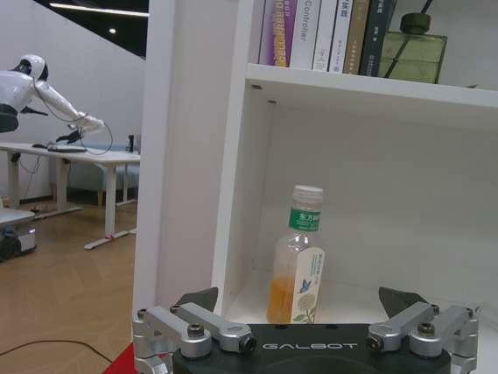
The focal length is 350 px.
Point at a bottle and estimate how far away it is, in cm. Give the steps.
Pixel: (298, 256)
Edge pixels: (274, 252), (324, 259)
Apparent size = sqrt((324 - 274)^2 + (259 - 252)^2) = 50 px
Actual size: about 6.8 cm
Distance = focal length * actual size / apparent size = 350 * 6.8 / 50 = 47.6 cm
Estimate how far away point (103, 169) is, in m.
4.068
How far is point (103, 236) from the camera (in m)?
3.122
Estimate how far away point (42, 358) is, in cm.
146.2
